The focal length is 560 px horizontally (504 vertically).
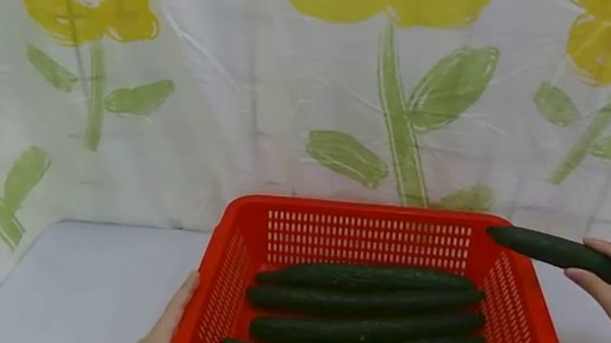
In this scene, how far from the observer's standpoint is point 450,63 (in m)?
0.611

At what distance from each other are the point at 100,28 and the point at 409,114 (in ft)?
1.209

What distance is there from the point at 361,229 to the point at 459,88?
0.720 ft

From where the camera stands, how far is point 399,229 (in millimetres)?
702

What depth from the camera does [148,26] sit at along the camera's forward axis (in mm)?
599

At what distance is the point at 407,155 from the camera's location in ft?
2.316

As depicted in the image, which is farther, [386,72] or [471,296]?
[471,296]

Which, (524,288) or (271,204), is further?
(271,204)

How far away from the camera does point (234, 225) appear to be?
0.678m

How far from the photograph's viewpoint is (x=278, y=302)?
666 mm

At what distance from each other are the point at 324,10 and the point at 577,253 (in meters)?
0.362

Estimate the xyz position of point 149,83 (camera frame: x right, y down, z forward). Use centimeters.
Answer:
(-18.3, -11.5, 65.1)

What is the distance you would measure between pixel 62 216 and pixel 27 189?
0.074m

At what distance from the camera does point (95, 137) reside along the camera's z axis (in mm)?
696

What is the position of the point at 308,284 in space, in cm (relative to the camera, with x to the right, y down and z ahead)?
(0.3, 14.5, 68.2)

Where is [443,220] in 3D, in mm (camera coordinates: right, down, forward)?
(169, 65, 705)

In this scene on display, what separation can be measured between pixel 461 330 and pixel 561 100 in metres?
0.304

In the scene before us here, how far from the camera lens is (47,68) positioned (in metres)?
0.633

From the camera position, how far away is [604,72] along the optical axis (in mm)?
598

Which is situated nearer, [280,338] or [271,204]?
[280,338]

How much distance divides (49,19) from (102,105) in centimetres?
12.6
